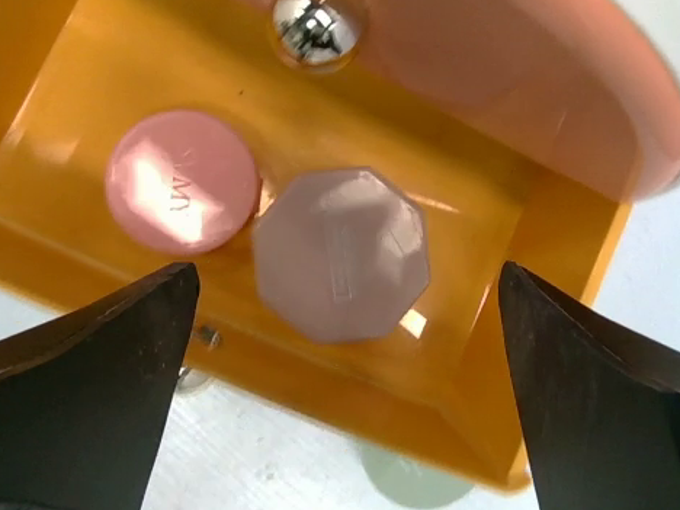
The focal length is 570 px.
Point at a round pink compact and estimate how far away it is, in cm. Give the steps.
Pixel: (183, 180)
Opposite edges: (124, 135), (239, 231)
Span in the image = √((239 − 124)² + (231 − 135)²) = 150 px
True span ≈ 5.5 cm
Depth = focal length × true span / span in the image = 570 × 5.5 / 150 = 20.9 cm
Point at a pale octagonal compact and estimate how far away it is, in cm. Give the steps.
Pixel: (343, 253)
Opposite edges: (274, 200), (407, 310)
Span in the image = √((407 − 274)² + (310 − 200)²) = 173 px
True span ≈ 6.3 cm
Depth = focal length × true span / span in the image = 570 × 6.3 / 173 = 20.8 cm
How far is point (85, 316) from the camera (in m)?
0.10
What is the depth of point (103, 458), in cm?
9.9
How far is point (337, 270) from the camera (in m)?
0.20
